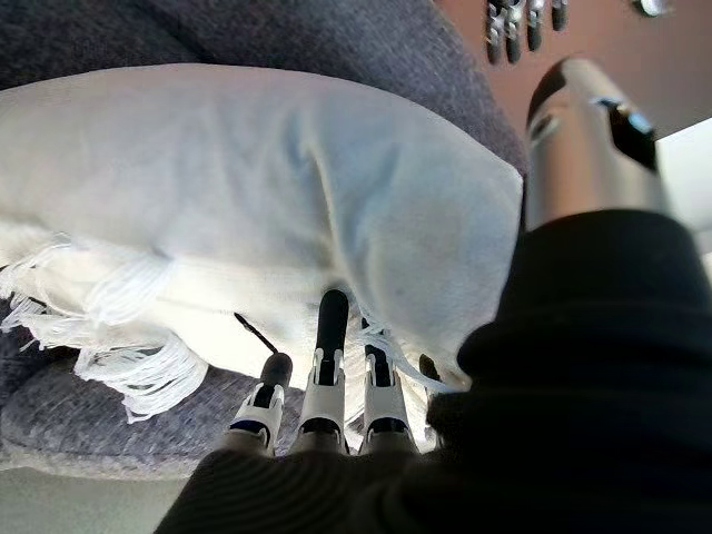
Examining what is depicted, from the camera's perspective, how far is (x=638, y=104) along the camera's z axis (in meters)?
0.530

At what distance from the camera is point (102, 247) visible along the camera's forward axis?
12.2 cm
